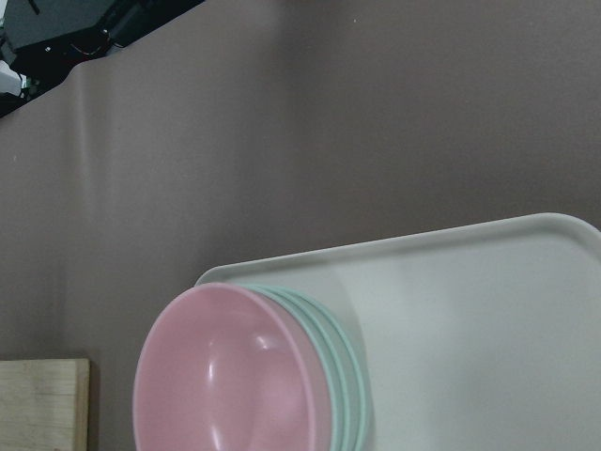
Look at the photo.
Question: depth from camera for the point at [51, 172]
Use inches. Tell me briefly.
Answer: The camera is separated from the point at [51, 172] by 21.2 inches.

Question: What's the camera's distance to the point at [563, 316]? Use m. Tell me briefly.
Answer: Relative to the camera, the point at [563, 316] sits at a depth of 0.247 meters.

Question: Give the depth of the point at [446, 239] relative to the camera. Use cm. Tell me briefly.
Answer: Seen from the camera, the point at [446, 239] lies at a depth of 28.6 centimeters.

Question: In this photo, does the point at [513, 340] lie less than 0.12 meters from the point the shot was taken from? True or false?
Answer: false

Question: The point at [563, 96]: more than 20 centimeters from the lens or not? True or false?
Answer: true

